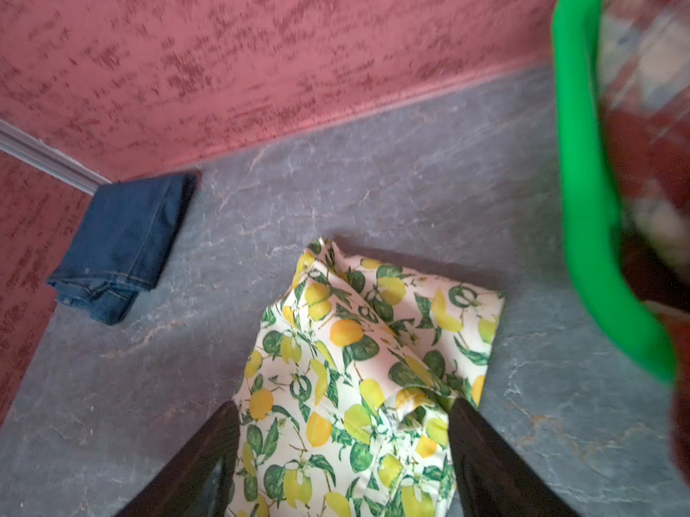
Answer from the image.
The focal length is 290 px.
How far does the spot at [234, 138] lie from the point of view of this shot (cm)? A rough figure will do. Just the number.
47

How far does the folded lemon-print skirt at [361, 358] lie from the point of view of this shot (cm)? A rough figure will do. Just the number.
19

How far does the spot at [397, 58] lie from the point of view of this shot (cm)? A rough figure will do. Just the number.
32

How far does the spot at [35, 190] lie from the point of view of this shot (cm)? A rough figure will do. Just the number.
56

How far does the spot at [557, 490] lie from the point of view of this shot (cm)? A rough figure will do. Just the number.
18

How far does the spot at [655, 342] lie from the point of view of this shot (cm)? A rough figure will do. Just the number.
11

